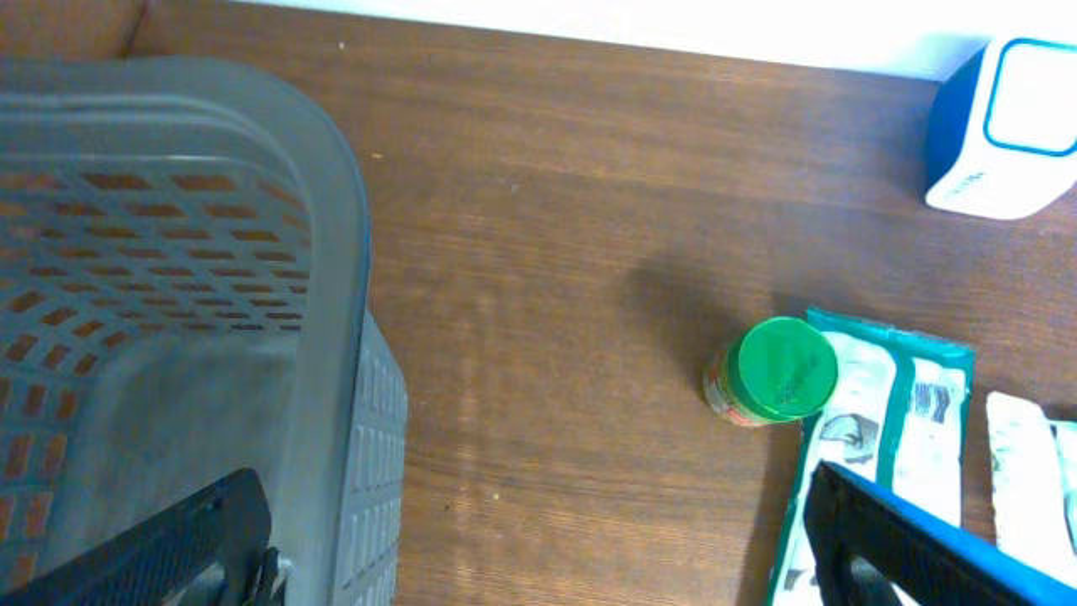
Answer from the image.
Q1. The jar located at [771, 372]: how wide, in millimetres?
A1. 62 mm

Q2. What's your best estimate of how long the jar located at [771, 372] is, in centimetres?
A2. 9.7 cm

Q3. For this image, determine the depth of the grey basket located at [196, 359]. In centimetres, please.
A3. 41.5 cm

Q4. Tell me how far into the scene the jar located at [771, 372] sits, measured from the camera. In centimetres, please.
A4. 35.4 cm

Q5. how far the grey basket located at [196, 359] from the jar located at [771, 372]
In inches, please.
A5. 16.5 in

